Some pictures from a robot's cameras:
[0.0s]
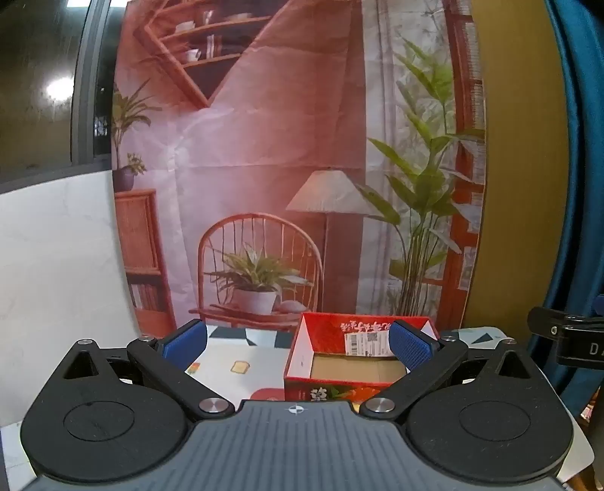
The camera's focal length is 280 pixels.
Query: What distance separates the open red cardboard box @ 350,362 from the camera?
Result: 64.1 cm
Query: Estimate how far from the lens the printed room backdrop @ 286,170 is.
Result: 78.5 cm
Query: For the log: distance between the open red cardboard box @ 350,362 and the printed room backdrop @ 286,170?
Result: 55.1 cm
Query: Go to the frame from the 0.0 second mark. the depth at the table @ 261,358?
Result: 67.3 cm
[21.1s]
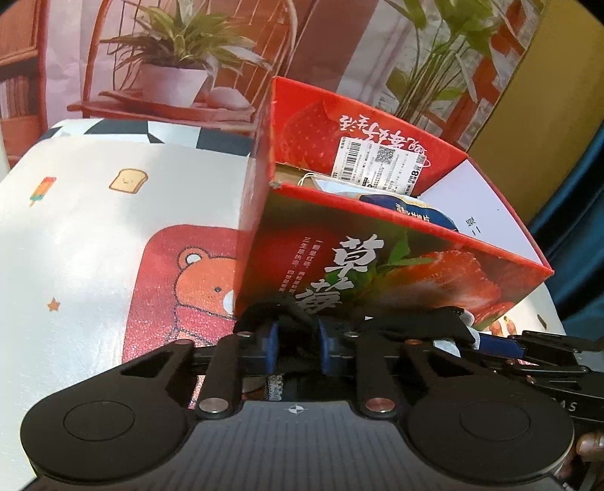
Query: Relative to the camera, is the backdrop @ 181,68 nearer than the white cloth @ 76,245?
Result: no
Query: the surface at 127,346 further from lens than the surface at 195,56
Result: no
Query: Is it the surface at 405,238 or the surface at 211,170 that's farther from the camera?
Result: the surface at 211,170
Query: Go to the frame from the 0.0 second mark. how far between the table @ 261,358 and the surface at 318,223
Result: 41.4 cm
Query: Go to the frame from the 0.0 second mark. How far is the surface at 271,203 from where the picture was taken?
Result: 82.0 cm
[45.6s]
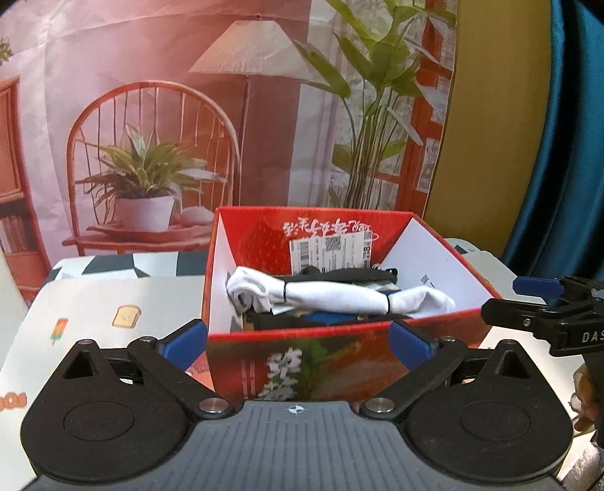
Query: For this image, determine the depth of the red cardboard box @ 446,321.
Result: 22.2 cm
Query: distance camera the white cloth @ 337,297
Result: 30.6 cm
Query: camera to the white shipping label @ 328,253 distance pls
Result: 43.2 cm
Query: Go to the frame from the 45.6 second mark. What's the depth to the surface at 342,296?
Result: 30.6 cm
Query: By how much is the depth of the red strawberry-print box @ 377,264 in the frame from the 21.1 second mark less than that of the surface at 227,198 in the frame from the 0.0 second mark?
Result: 66.1 cm
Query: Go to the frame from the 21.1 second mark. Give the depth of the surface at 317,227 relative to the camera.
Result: 14.6 cm
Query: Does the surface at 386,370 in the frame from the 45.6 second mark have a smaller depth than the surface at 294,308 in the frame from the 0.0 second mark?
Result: yes
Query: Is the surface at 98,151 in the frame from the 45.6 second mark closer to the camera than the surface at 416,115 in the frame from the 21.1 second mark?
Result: yes
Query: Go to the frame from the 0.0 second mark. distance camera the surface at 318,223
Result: 82.4 cm
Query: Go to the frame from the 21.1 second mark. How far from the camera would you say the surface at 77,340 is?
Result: 15.4 cm
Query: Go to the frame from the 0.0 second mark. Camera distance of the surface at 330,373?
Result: 61.2 cm
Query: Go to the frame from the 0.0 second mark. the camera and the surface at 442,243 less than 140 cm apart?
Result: yes
